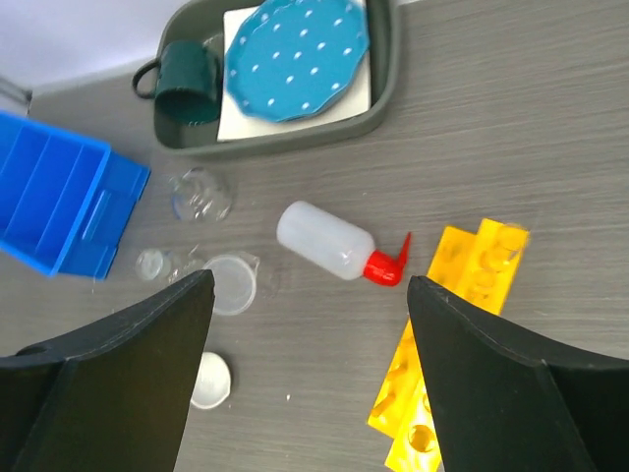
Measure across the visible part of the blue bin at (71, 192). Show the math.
Physical size ≈ 19.5 cm
Opposite edges: (36, 267), (77, 135)
Apparent size = sqrt((77 - 36)^2 + (267 - 135)^2) = 138 px
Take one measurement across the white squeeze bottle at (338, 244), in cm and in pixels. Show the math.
Physical size ≈ 14.9 cm
Opposite edges: (277, 226), (404, 264)
Apparent size = sqrt((404 - 277)^2 + (264 - 226)^2) = 133 px
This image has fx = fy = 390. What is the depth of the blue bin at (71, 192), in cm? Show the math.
Depth = focal length * physical size / apparent size = 390 * 19.5 / 138 = 55.1 cm
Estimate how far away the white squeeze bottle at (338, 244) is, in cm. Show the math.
Depth = focal length * physical size / apparent size = 390 * 14.9 / 133 = 43.7 cm
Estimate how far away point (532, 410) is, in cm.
6.5
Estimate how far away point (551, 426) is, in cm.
6.1
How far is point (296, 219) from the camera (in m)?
0.438
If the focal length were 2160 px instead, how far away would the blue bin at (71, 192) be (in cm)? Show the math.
Depth = focal length * physical size / apparent size = 2160 * 19.5 / 138 = 305.2 cm
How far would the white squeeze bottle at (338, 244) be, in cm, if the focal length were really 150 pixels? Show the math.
Depth = focal length * physical size / apparent size = 150 * 14.9 / 133 = 16.8 cm
